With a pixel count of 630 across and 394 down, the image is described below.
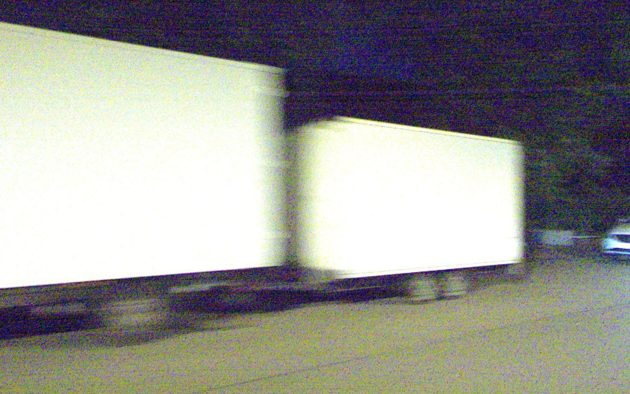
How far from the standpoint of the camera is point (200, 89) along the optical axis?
5261 millimetres

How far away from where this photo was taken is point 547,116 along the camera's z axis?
56.2 feet

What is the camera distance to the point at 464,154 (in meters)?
8.15

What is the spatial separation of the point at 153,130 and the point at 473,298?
5797 mm

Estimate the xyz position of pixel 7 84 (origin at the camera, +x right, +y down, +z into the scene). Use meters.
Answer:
(-2.92, -1.03, 4.13)

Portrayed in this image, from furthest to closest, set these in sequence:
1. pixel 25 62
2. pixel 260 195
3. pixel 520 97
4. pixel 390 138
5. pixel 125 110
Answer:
pixel 520 97 → pixel 390 138 → pixel 260 195 → pixel 125 110 → pixel 25 62

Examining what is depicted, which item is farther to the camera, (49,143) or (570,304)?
(570,304)

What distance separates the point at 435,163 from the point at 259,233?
348 cm

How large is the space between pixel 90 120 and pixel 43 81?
0.55 metres

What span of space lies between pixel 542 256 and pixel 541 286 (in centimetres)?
481

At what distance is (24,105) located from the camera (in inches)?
166

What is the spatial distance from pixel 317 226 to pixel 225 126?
218 cm

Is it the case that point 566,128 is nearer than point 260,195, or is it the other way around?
point 260,195

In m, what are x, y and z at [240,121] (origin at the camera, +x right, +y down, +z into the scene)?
(-0.92, -0.89, 5.57)

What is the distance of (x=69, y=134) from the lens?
444cm

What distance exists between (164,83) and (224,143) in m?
0.94

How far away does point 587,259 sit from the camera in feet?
46.0

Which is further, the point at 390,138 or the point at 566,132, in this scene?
the point at 566,132

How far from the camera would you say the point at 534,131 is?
1545 cm

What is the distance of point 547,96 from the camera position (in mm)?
14940

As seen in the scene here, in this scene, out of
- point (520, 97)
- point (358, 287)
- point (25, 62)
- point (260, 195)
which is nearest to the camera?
point (25, 62)

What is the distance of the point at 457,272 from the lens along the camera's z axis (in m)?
8.19

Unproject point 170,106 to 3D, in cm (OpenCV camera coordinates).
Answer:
(-162, -97, 505)
